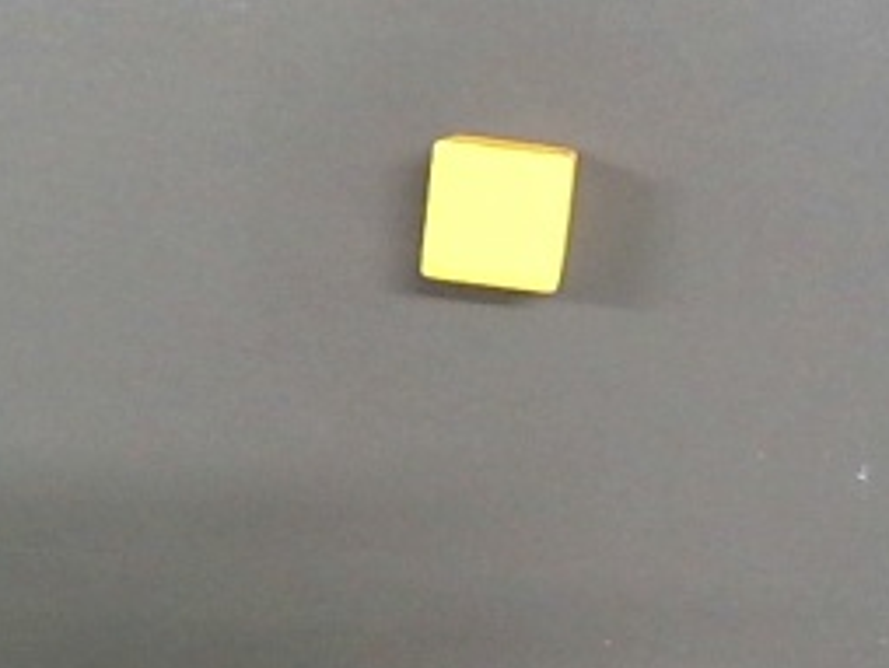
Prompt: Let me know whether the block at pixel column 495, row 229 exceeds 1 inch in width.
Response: yes

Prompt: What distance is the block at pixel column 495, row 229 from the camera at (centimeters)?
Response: Roughly 49.5 centimeters.

